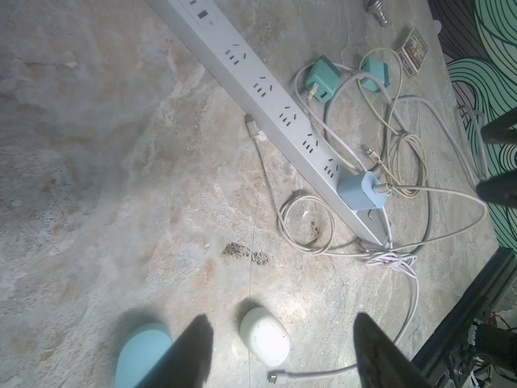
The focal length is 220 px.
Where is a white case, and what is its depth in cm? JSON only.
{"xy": [264, 336], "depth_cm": 23.0}
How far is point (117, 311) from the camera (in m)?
0.199
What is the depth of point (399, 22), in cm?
45.6
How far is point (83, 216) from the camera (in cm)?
19.6
